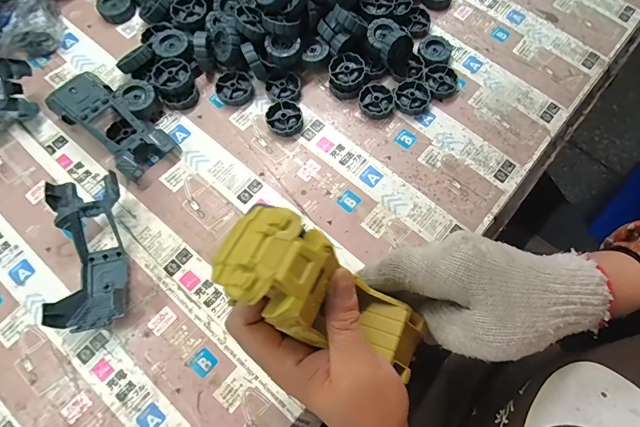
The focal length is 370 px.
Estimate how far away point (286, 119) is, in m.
0.395
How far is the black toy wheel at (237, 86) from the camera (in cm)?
40.8
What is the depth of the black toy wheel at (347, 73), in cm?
40.9
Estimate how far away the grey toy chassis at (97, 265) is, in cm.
33.6
